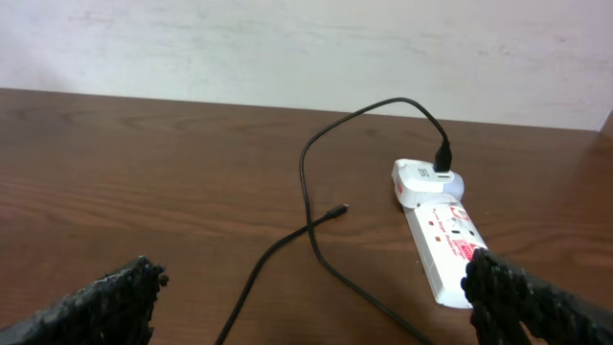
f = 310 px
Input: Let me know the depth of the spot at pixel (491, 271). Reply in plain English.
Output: Along the camera's viewing axis, the spot at pixel (491, 271) is 0.080 m out.
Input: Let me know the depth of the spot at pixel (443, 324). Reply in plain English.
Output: Along the camera's viewing axis, the spot at pixel (443, 324) is 0.265 m out.
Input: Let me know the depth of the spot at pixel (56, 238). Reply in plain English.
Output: Along the camera's viewing axis, the spot at pixel (56, 238) is 0.320 m out.
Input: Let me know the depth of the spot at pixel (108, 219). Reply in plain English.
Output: Along the camera's viewing axis, the spot at pixel (108, 219) is 0.343 m out.
